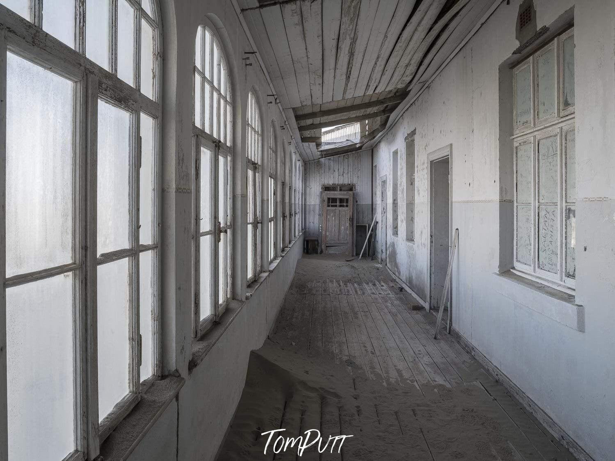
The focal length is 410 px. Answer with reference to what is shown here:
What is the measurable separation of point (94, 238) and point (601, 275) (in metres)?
2.44

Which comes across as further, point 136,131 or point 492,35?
point 492,35

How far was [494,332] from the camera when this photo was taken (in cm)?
367

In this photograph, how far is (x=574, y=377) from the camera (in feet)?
8.16

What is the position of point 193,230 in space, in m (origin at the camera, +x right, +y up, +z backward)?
(-0.61, 0.00, -2.22)

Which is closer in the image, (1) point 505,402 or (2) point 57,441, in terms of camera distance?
(2) point 57,441

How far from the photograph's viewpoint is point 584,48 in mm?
2363

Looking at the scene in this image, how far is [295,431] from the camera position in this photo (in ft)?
8.97

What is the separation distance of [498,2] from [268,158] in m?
2.73

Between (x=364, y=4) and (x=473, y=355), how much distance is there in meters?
3.40

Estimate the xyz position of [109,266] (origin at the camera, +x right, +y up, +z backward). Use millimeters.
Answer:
(-656, -121, -1371)

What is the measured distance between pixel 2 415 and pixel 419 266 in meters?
6.24

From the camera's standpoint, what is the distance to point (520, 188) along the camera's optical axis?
11.4 ft

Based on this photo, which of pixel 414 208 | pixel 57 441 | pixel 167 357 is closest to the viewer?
pixel 57 441

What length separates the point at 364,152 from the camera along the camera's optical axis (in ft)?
43.1

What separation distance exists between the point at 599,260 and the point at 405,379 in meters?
1.95

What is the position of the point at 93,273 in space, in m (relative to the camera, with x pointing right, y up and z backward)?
(-0.62, -0.12, -1.20)

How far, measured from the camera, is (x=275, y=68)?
14.6 ft

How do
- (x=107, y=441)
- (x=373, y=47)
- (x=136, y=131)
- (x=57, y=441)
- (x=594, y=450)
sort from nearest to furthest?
(x=57, y=441), (x=107, y=441), (x=136, y=131), (x=594, y=450), (x=373, y=47)

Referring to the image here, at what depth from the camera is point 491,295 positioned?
12.2ft

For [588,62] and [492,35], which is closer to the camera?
[588,62]

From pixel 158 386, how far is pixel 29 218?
97 cm

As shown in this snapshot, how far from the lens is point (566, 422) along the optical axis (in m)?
2.55
